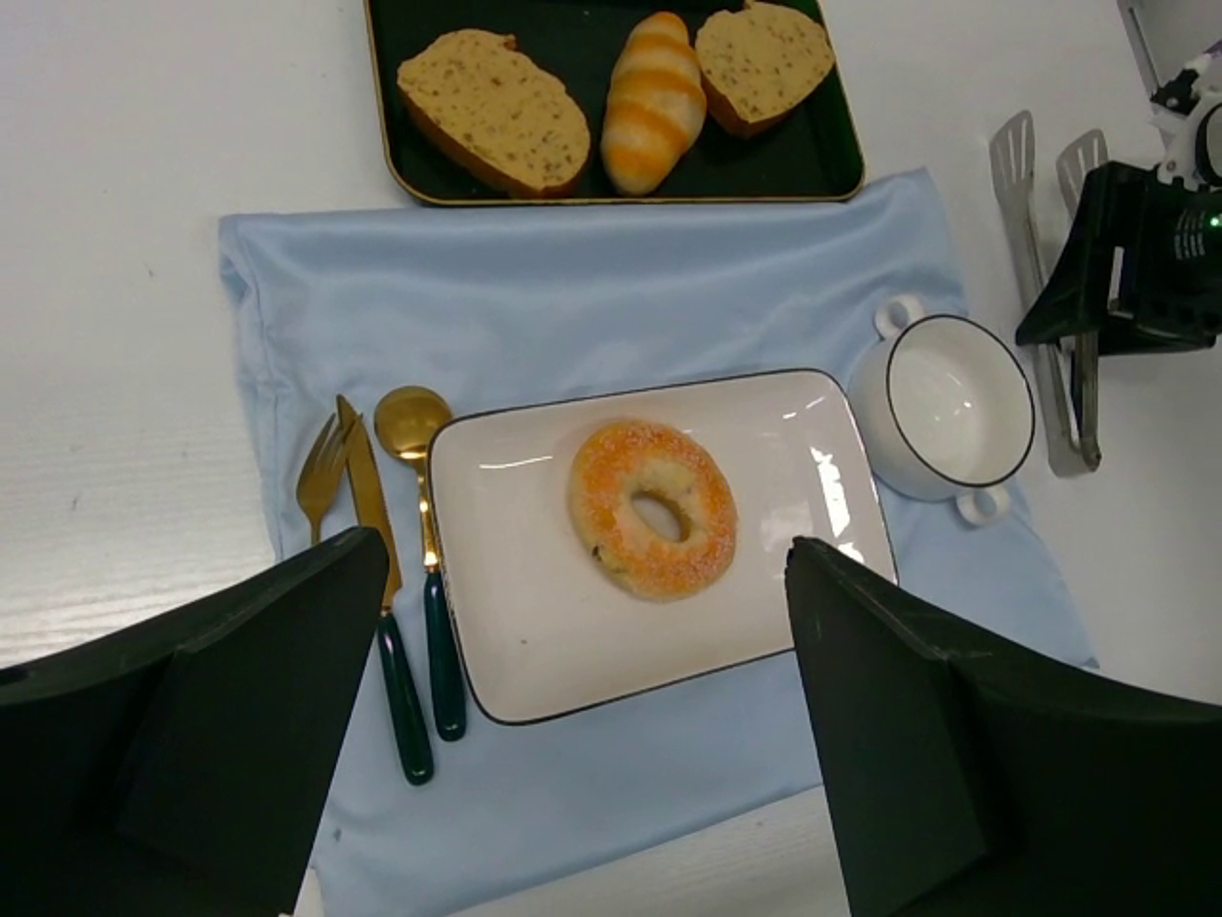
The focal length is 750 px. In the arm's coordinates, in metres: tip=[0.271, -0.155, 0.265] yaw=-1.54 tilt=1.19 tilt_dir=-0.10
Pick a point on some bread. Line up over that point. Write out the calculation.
Bread: at (493, 113)
Going straight down, the gripper lands at: (453, 626)
Error right in the picture ~ 0.003 m
Error up in the picture ~ 0.286 m
Picture right, in the arm's axes = (cos(yaw), sin(yaw)) = (cos(-1.54), sin(-1.54)) = (0.031, -1.000)
Picture up, in the arm's axes = (-sin(yaw), cos(yaw)) = (1.000, 0.031)
Move = error right * picture right + error up * picture up = 0.003 * (0.031, -1.000) + 0.286 * (1.000, 0.031) = (0.286, 0.006) m
Goal = tip + move = (0.271, -0.155) + (0.286, 0.006) = (0.557, -0.149) m
Length of the move = sqrt(0.286**2 + 0.006**2) = 0.286 m
Lined up already (within 0.02 m)? 0.286 >= 0.02, so no
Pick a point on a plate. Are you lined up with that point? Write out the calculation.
Plate: at (554, 639)
Going straight down, the gripper lands at: (453, 626)
Error right in the picture ~ 0.052 m
Error up in the picture ~ -0.004 m
Picture right, in the arm's axes = (cos(yaw), sin(yaw)) = (cos(-1.54), sin(-1.54)) = (0.031, -1.000)
Picture up, in the arm's axes = (-sin(yaw), cos(yaw)) = (1.000, 0.031)
Move = error right * picture right + error up * picture up = 0.052 * (0.031, -1.000) + (-0.004) * (1.000, 0.031) = (-0.002, -0.052) m
Goal = tip + move = (0.271, -0.155) + (-0.002, -0.052) = (0.269, -0.207) m
Length of the move = sqrt((-0.002)**2 + (-0.052)**2) = 0.052 m
Lined up (within 0.02 m)? 0.052 >= 0.02, so no
